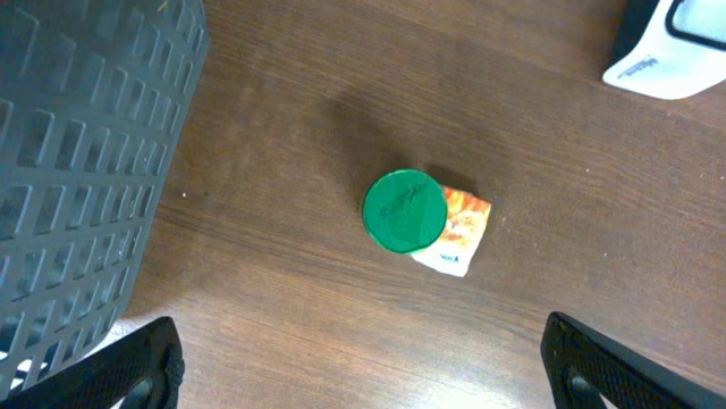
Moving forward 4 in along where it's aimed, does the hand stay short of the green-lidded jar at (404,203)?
Yes
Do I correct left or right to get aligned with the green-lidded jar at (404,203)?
Right
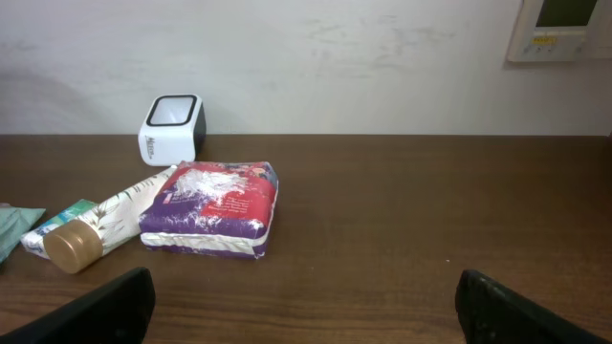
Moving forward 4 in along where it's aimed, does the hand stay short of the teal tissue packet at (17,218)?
Yes
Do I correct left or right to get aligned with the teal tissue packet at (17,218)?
Left
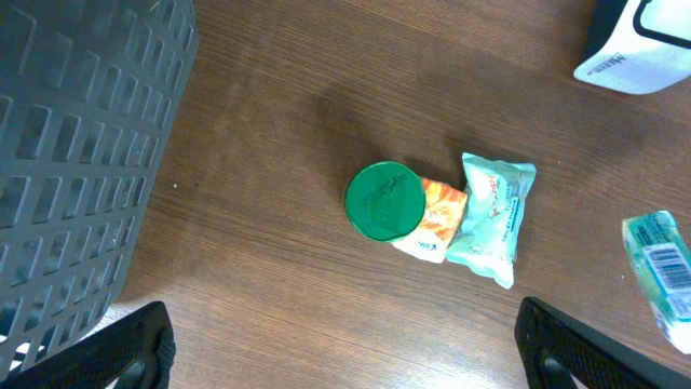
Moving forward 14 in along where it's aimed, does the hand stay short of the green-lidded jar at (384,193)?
No
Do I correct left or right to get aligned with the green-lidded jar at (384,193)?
Right
